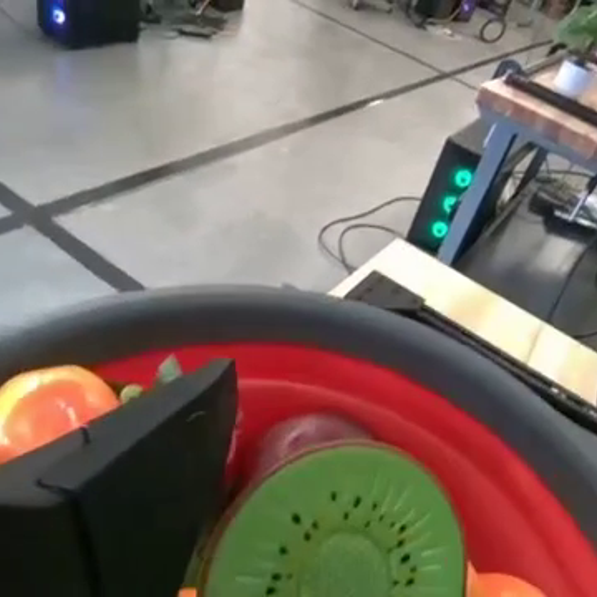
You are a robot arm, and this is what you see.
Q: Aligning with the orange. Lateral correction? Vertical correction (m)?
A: left 0.084 / down 0.009
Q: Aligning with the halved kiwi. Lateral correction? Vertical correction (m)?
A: left 0.015 / down 0.018
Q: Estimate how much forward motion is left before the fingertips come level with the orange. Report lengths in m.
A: 0.008
